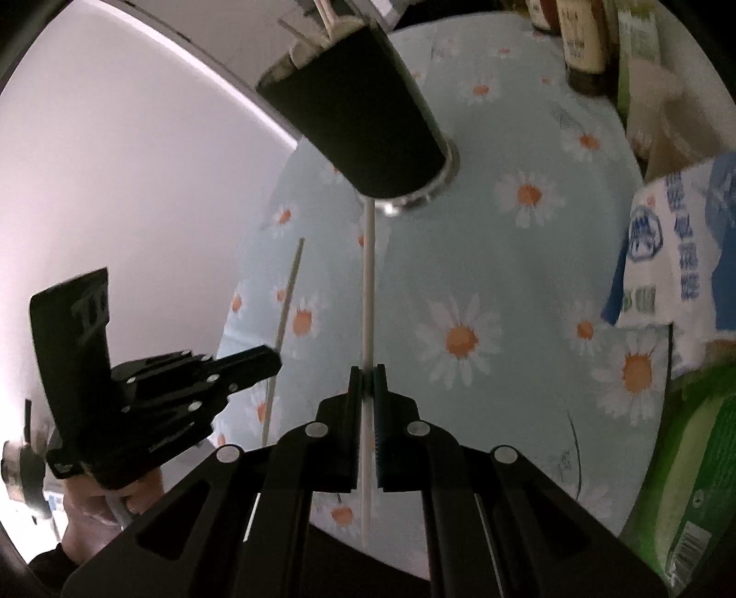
Query: camera-to-point at 227,230 minus camera-to-point at 225,386?
Result: By about 124.5 centimetres.
Query: camera-to-point at 131,293 minus camera-to-point at 558,174?
Result: By about 81.9 centimetres.
Query: camera-to-point at 292,213 minus camera-to-point at 558,361?
Result: By about 19.7 centimetres.
Query: Any idea how far the point at 225,386 is from the point at 292,213?
Result: Close to 26.0 centimetres.
